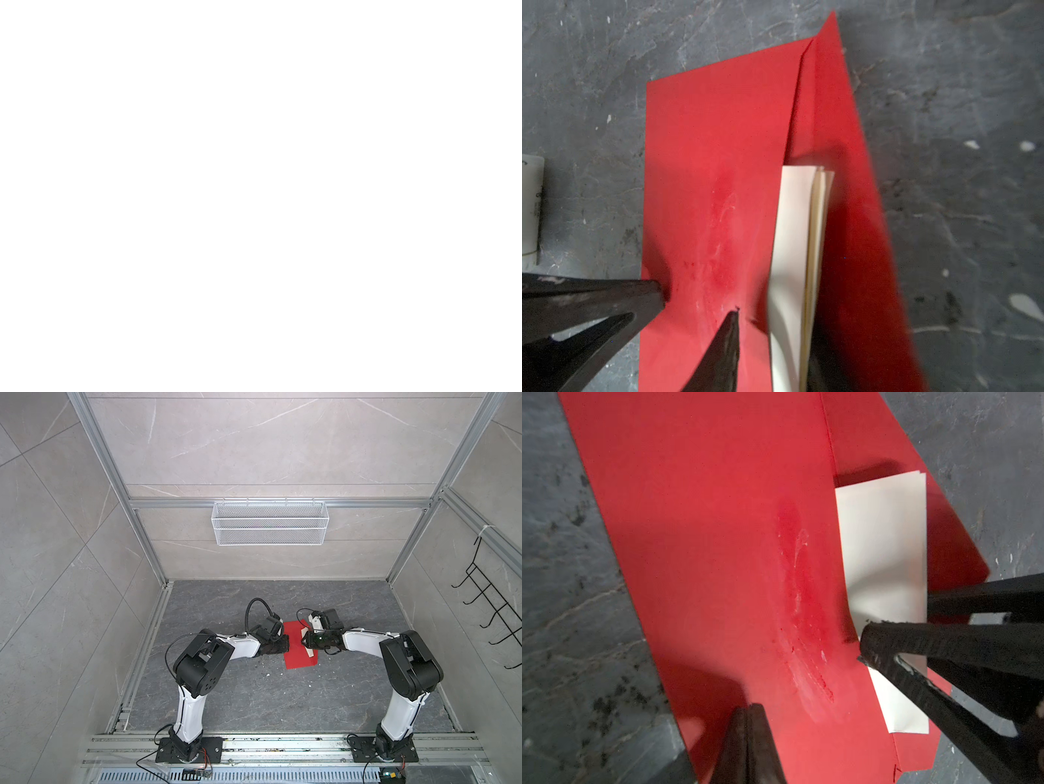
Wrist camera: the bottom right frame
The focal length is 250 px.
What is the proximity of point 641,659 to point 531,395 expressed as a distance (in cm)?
7.5

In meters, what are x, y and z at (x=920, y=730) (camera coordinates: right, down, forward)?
(0.077, 0.076, 0.158)

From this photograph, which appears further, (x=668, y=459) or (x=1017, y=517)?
(x=1017, y=517)

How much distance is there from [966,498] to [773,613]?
224 mm

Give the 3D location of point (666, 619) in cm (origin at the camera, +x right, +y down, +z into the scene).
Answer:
(-3.9, 1.0, 7.9)

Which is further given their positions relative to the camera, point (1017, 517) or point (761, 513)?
point (1017, 517)

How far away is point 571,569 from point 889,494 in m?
0.128

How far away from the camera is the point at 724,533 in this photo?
0.091m

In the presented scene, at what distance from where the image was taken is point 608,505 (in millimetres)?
68

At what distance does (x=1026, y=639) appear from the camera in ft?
0.297

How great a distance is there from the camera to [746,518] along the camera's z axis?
0.315 ft

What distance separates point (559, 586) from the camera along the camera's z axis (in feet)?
0.202

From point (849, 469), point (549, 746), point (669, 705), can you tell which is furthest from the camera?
point (849, 469)

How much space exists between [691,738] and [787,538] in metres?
0.081

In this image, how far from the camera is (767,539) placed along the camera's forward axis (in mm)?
102

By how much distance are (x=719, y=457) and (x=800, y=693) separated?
0.323 feet

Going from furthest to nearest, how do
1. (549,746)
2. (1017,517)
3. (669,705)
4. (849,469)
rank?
(1017,517)
(849,469)
(669,705)
(549,746)

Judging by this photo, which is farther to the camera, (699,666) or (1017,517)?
(1017,517)

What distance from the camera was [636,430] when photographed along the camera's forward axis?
0.071 metres

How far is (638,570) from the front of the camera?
74 millimetres

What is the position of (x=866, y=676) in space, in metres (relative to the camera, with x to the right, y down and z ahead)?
(0.044, 0.044, 0.145)

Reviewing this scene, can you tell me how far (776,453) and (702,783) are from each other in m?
0.122

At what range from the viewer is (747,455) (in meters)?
0.095
